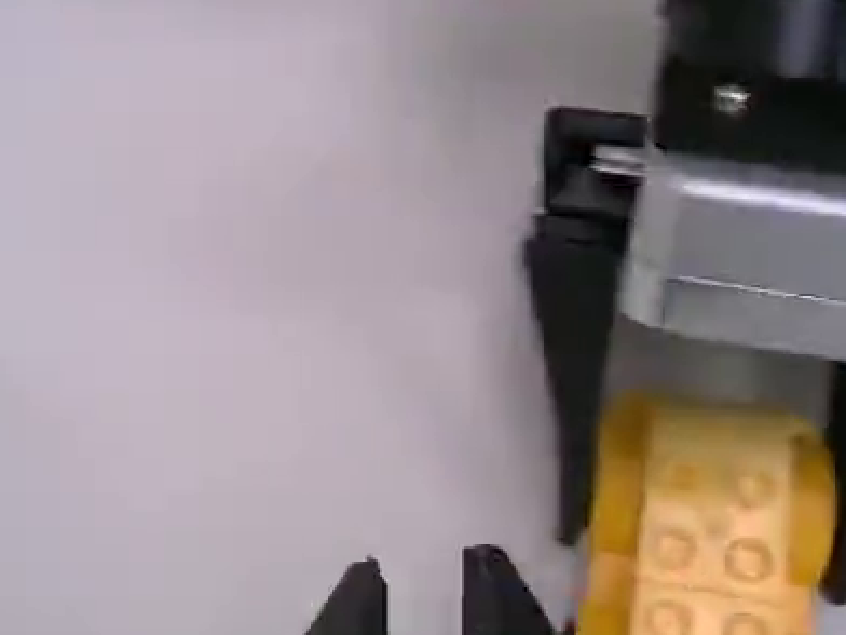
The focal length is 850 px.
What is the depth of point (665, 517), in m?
0.187
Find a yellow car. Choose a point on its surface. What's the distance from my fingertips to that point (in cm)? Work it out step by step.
Where the fingertips would meet: at (428, 599), depth ≈ 9.5 cm
Yellow car: at (711, 610), depth ≈ 18.0 cm
Ahead = object depth - fingertip depth = 18.0 - 9.5 = 8.5 cm
Right of the fingertips ≈ 6.1 cm
Down from the fingertips ≈ 3.4 cm
Straight-line distance = sqrt(ahead^2 + right^2 + down^2) = sqrt(8.5^2 + 6.1^2 + 3.4^2) = 11.0 cm
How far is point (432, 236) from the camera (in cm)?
26.4
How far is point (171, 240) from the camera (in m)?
0.277
